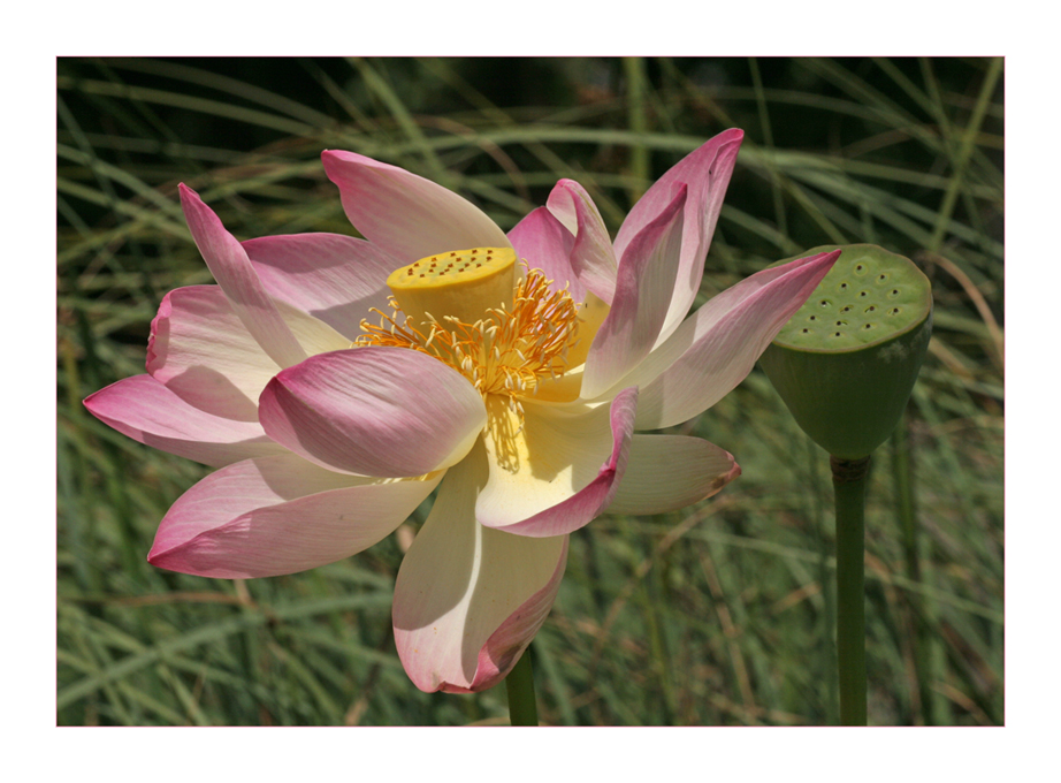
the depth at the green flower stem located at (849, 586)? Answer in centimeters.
41.5 centimeters
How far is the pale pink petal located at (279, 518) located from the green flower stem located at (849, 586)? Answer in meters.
0.177 meters
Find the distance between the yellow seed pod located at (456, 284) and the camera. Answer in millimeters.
440 millimeters
